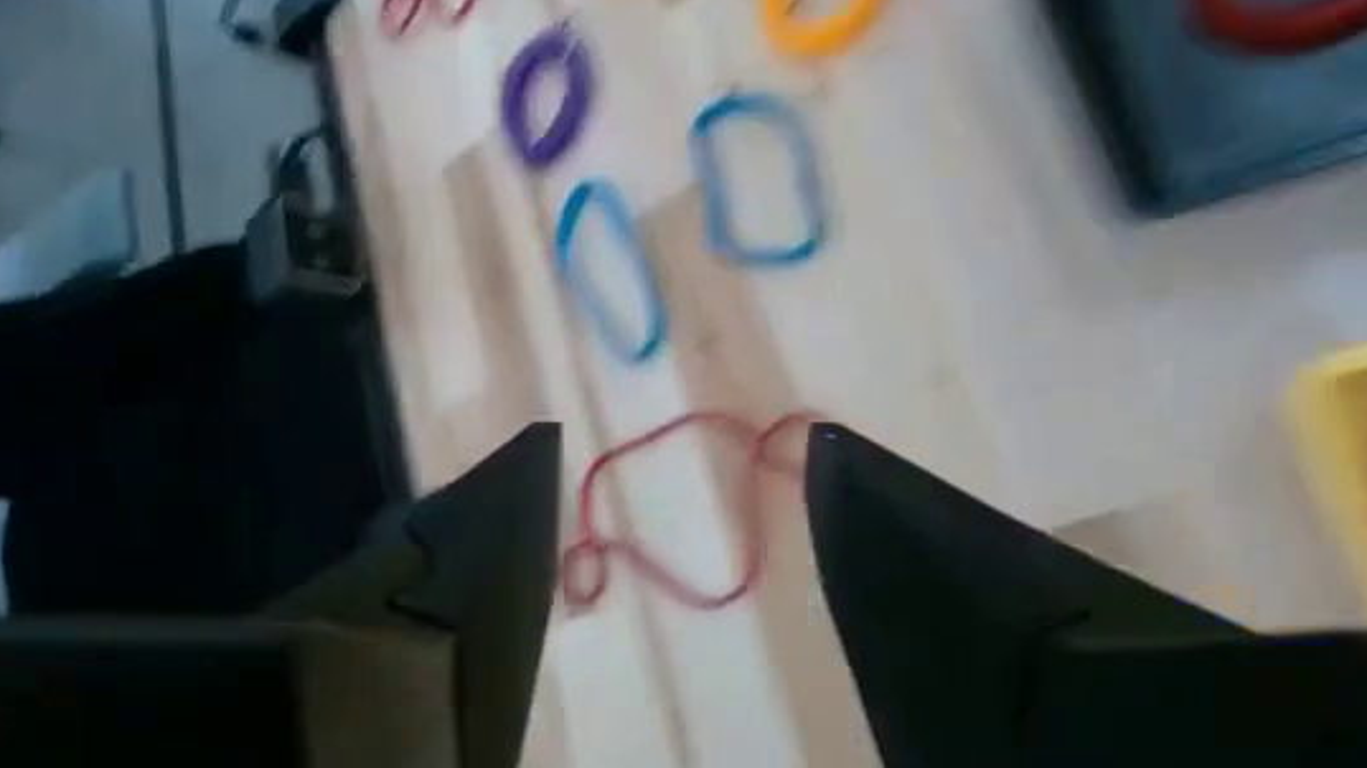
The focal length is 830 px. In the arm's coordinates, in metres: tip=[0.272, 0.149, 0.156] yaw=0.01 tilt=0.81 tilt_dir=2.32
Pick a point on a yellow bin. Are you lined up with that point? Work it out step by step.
Yellow bin: at (1353, 403)
Spot straight below the gripper: (969, 473)
Gap right in the image ≈ 0.084 m
Gap up in the image ≈ 0.013 m
Image right, in the arm's axes = (cos(yaw), sin(yaw)) = (cos(0.01), sin(0.01)) = (1.000, 0.010)
Image up, in the arm's axes = (-sin(yaw), cos(yaw)) = (-0.010, 1.000)
Move = gap right × image right + gap up × image up = 0.084 × (1.000, 0.010) + 0.013 × (-0.010, 1.000) = (0.084, 0.014) m
New position = tip + move = (0.272, 0.149) + (0.084, 0.014) = (0.356, 0.163) m
Distance to move = √(0.084² + 0.014²) = 0.085 m
Lined up (within 0.02 m)? 0.085 ≥ 0.02, so no
